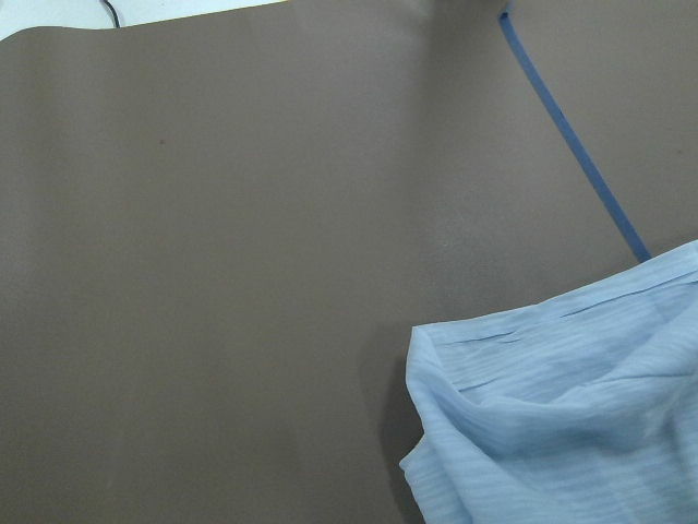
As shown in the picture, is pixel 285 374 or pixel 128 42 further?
pixel 128 42

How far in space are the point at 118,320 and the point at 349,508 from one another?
0.162 meters

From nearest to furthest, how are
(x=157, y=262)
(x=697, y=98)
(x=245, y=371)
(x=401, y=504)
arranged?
1. (x=401, y=504)
2. (x=245, y=371)
3. (x=157, y=262)
4. (x=697, y=98)

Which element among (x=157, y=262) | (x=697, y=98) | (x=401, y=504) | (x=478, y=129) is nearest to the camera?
(x=401, y=504)

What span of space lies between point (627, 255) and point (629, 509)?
0.151 m

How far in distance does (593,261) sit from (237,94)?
26.7 centimetres

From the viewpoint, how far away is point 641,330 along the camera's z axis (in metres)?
0.297

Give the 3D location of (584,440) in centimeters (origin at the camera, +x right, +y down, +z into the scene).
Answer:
(12.4, 9.3, 26.8)

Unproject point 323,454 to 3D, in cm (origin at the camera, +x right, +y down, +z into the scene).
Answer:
(-1.4, 9.8, 26.3)

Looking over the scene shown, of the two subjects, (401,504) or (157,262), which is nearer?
(401,504)

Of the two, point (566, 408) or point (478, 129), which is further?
point (478, 129)

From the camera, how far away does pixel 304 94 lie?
0.367 m

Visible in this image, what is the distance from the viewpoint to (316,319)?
0.965ft

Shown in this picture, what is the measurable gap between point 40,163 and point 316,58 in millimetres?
205

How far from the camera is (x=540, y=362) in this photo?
287 mm

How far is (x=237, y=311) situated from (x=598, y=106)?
0.991 feet

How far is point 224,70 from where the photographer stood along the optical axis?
37.2 centimetres

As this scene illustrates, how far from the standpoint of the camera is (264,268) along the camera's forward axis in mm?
306

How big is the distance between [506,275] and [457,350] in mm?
63

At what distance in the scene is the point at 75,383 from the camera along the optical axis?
10.65 inches

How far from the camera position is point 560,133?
36.4 centimetres

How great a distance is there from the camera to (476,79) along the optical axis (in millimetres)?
383

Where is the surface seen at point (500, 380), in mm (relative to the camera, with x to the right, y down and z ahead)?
(83, 64, 281)
